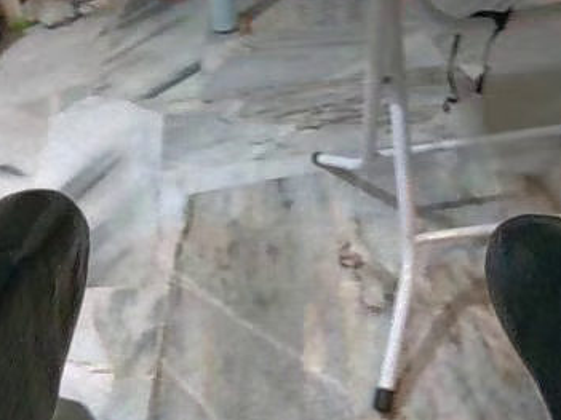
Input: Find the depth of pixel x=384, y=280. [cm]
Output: 105 cm
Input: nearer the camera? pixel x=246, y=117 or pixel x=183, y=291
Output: Pixel x=183, y=291
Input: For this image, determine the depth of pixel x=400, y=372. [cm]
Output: 93 cm
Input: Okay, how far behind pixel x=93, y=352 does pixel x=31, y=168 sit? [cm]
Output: 39 cm
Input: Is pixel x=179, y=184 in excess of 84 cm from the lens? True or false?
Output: True
